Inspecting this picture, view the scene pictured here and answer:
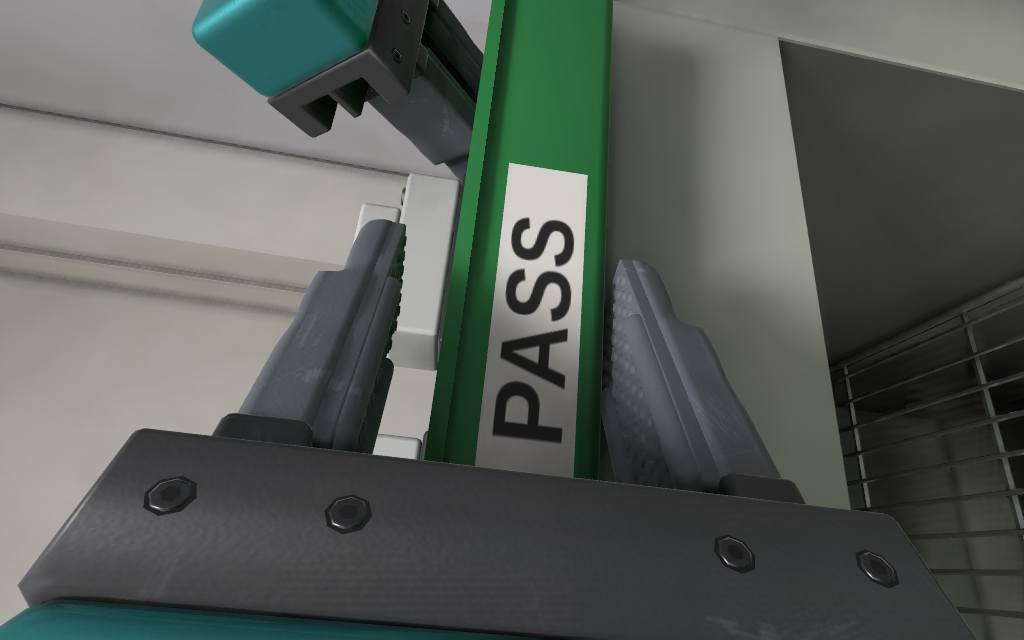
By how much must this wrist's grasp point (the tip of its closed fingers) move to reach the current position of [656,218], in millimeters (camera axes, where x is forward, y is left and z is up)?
(44, -52, 26)

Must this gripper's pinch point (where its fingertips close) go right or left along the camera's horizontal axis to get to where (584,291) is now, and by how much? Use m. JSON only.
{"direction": "right", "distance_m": 0.020}

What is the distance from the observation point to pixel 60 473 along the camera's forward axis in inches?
52.64

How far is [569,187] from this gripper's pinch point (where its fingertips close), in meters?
0.032

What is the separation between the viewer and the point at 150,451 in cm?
6.1

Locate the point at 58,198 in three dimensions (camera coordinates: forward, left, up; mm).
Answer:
(1259, 1015, 272)

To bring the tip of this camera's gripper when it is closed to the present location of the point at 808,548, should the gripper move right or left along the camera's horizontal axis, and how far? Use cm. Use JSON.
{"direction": "right", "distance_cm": 3.7}

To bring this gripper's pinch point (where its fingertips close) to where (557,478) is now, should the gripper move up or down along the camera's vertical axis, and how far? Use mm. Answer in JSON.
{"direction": "down", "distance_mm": 28}

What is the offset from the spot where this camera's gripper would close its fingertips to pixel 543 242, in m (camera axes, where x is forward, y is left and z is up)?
(-0.007, -0.010, 0.011)

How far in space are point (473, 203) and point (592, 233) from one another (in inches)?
1.28

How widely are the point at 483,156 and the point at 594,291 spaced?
0.154ft

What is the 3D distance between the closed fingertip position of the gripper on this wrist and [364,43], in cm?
8.7

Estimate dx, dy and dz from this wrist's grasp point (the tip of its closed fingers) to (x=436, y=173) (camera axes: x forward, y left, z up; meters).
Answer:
(1.265, 0.189, 0.360)

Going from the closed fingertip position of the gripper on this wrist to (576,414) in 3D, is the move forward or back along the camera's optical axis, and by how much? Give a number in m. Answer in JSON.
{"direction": "back", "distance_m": 0.023}

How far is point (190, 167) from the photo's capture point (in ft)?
4.407

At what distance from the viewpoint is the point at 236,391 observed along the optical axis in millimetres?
1477

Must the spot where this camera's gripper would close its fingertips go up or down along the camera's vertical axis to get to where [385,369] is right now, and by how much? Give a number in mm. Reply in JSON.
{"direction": "down", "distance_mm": 21}

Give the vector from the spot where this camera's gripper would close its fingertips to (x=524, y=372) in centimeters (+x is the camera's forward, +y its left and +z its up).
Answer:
(-2.1, -0.5, -2.2)

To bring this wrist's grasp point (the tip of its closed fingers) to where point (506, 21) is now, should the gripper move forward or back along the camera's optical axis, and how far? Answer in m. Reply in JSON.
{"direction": "forward", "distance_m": 0.021}

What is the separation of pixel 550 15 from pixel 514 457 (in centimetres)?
13.8
